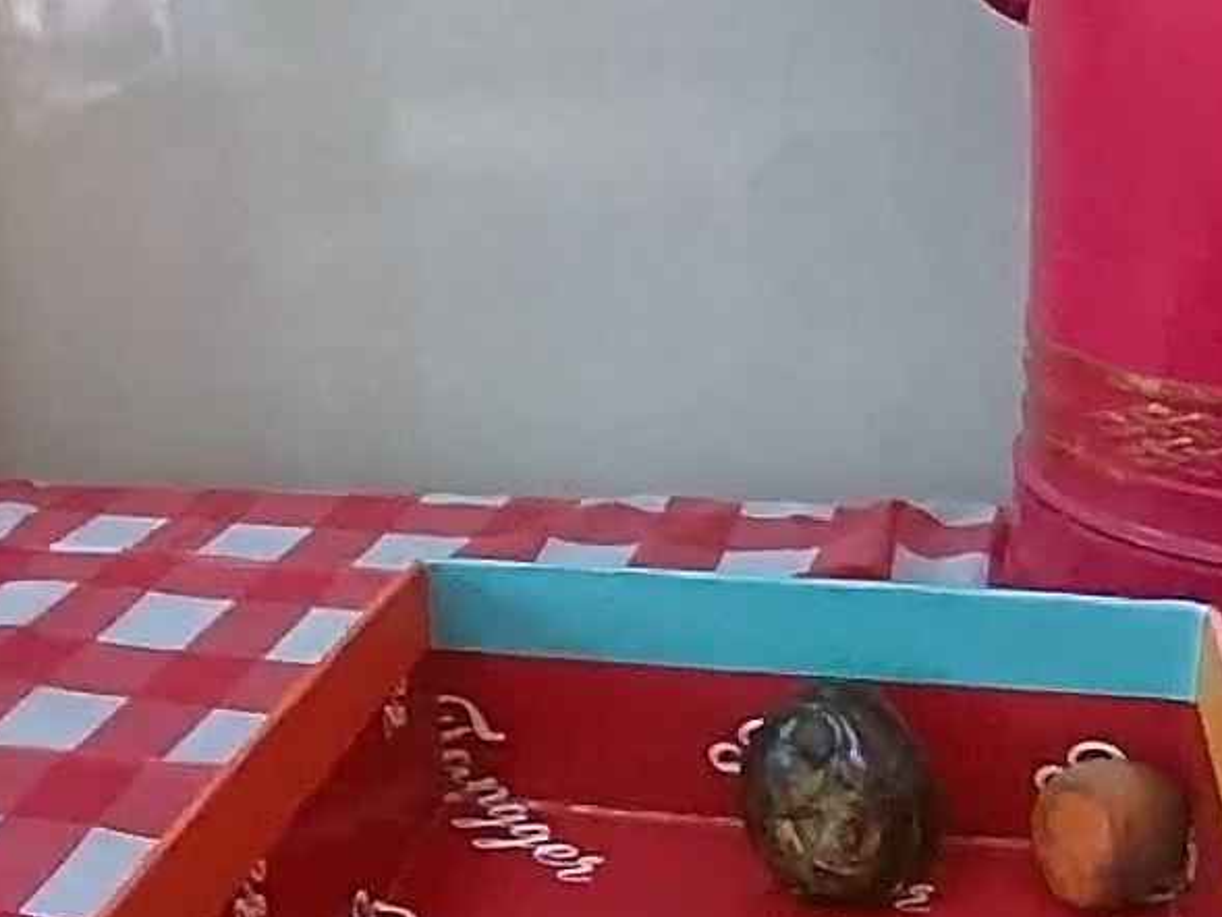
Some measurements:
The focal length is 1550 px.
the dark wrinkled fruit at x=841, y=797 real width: 1.5 inches.
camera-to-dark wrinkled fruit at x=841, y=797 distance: 11.5 inches.
